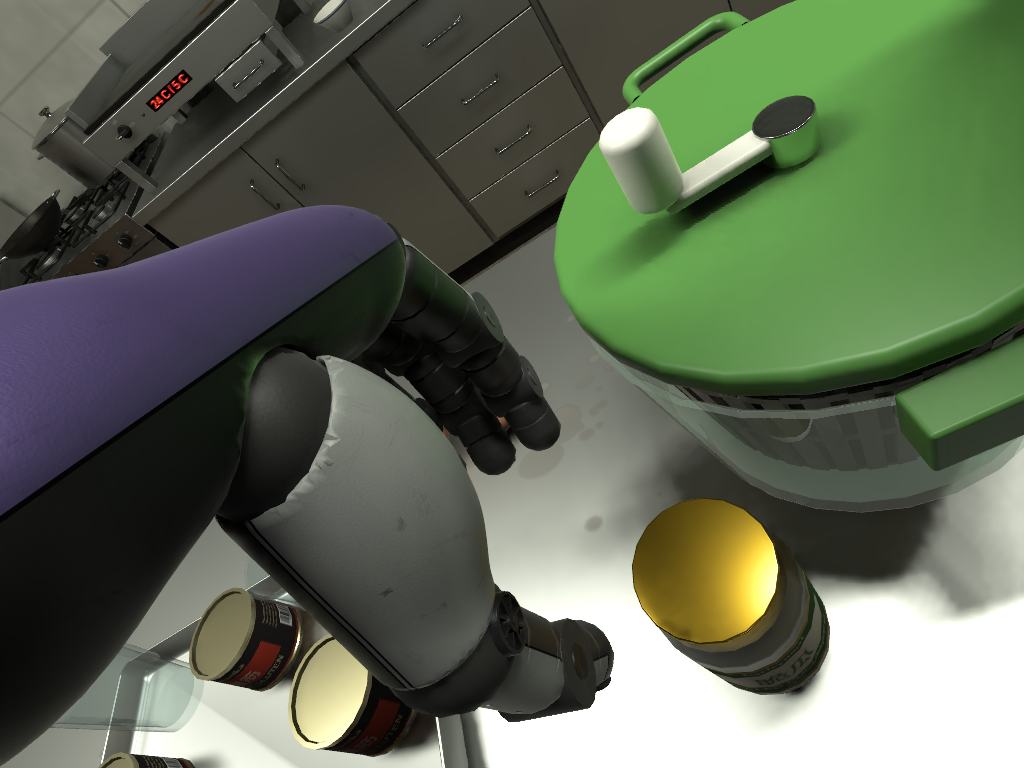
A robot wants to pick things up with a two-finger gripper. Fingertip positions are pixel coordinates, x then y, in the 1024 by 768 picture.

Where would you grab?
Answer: [[655, 656], [793, 523]]

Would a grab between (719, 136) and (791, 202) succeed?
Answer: Yes

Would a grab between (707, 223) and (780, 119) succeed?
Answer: No

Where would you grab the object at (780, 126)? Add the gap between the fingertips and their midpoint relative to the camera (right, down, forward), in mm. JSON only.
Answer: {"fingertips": [[712, 141], [782, 203]], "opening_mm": 64, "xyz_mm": [107, -98, 276]}

